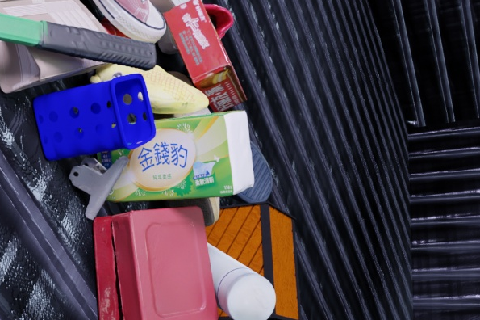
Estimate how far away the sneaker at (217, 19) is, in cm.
129.1
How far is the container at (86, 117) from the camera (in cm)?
88.5
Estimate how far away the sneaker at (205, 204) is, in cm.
113.0
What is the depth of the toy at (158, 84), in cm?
98.9
